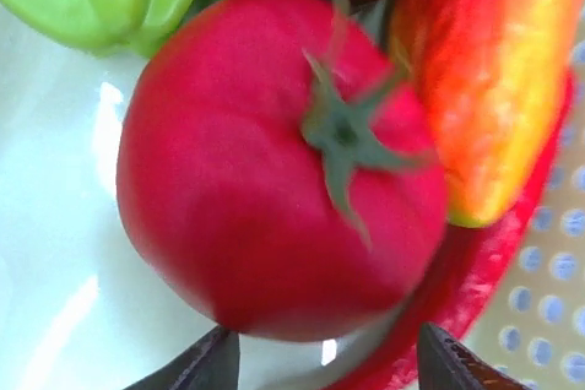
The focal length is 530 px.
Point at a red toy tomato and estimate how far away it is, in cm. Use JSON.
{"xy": [281, 183], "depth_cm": 10.6}
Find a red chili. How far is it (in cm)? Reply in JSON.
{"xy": [454, 292], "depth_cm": 18.0}
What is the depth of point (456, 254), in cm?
18.1
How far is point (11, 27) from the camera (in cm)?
14.7
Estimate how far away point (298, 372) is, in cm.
18.9
